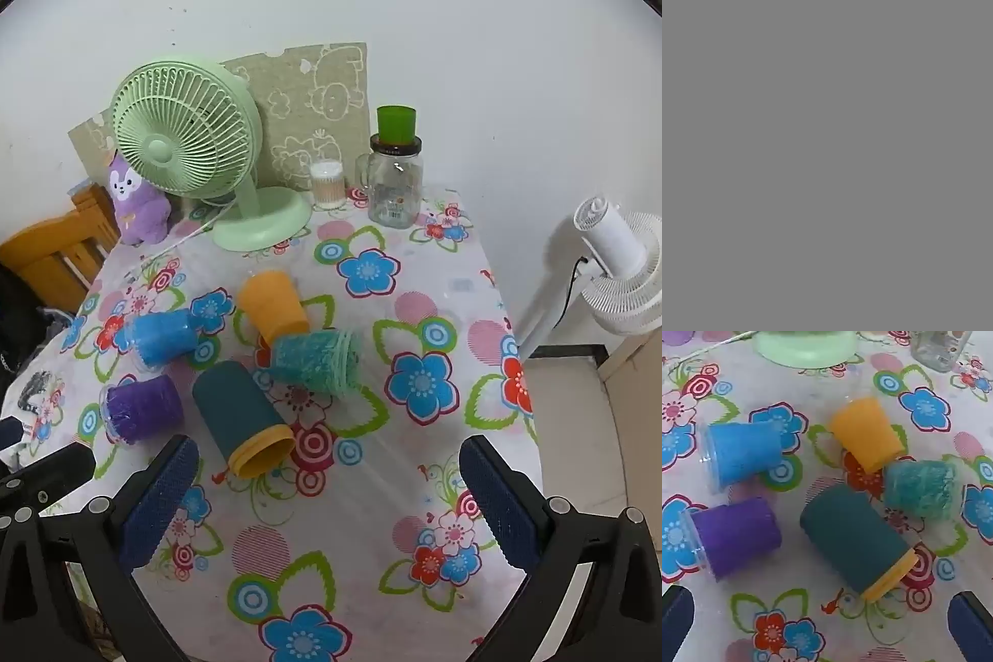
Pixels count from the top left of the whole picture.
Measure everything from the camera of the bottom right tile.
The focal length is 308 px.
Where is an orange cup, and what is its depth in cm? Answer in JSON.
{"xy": [866, 434], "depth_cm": 33.2}
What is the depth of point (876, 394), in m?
0.426
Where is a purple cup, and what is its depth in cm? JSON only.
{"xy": [736, 537], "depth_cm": 25.7}
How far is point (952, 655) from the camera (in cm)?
28.0
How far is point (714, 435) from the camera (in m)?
0.282
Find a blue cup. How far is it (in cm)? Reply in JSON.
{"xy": [743, 454], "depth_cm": 29.7}
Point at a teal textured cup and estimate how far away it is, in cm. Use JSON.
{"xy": [921, 489], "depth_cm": 30.1}
